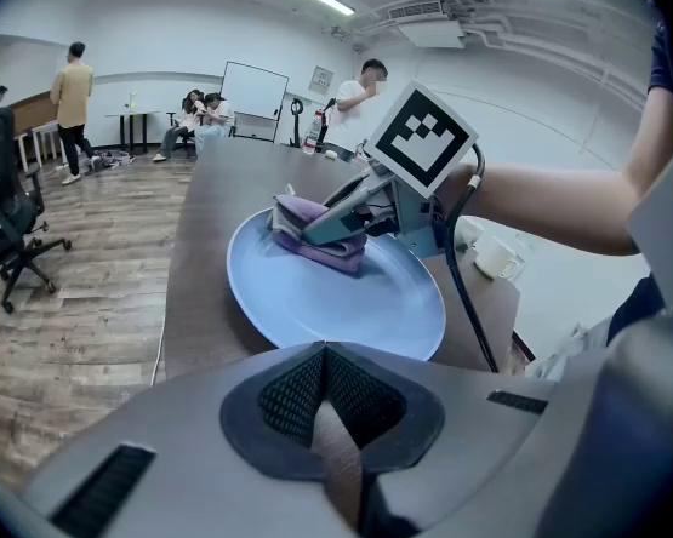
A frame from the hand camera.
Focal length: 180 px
Operator: Could you figure out which of pixel column 400, row 253 and the light blue plate at column 346, row 295 is farther away?
Robot: Pixel column 400, row 253
Operator: Seen from the camera, which is farther off, the purple cloth at column 341, row 261 or pixel column 164, row 154?
Robot: Pixel column 164, row 154
Operator: How far from the camera would you say pixel column 268, row 252 is? No need to be exact.
Robot: 8 inches
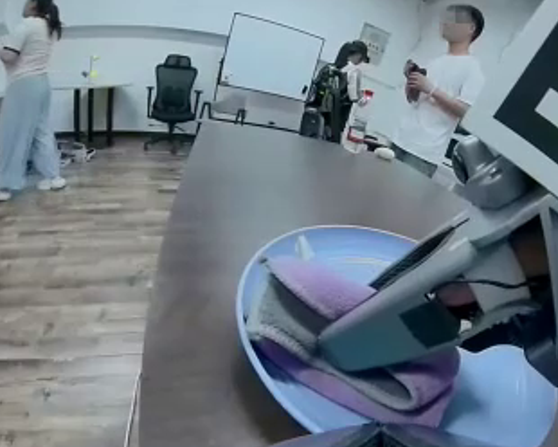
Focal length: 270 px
Operator: Could you figure out which of pixel column 314, row 150 and the plate at column 510, row 401 is farther away?
Robot: Pixel column 314, row 150
Operator: Seen from the camera, which is farther off, pixel column 332, row 336 or pixel column 152, row 163?
Robot: Pixel column 152, row 163
Operator: How far from the camera would you say pixel column 380, row 182 is? No need to be exact.
Robot: 25 inches
